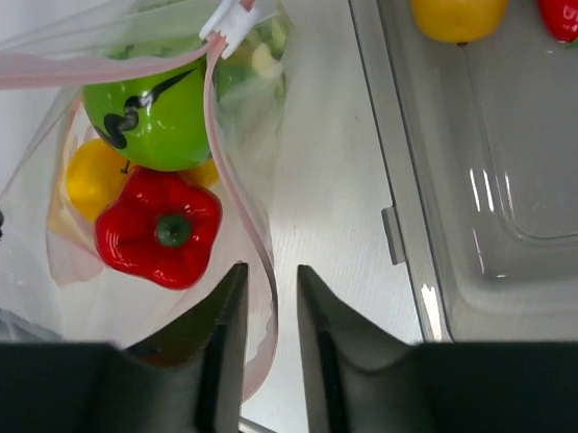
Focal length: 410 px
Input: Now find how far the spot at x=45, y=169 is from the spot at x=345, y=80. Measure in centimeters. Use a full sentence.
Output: The spot at x=345, y=80 and the spot at x=45, y=169 sit about 36.1 centimeters from each other.
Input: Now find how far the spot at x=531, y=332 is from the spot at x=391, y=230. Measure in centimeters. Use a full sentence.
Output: The spot at x=391, y=230 and the spot at x=531, y=332 sit about 16.3 centimeters from each other.
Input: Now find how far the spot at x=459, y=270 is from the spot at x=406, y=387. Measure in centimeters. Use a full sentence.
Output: The spot at x=406, y=387 and the spot at x=459, y=270 sit about 30.4 centimeters from each other.
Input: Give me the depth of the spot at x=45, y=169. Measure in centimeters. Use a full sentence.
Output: Relative to the camera, the spot at x=45, y=169 sits at a depth of 46.5 centimeters.
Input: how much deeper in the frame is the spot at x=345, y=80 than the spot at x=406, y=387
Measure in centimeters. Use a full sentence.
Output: Depth-wise, the spot at x=345, y=80 exceeds the spot at x=406, y=387 by 28.5 centimeters.
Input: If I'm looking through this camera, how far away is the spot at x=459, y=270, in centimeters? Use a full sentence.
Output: Relative to the camera, the spot at x=459, y=270 sits at a depth of 31.9 centimeters.
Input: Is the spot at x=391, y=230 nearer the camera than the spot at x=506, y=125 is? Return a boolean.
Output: true
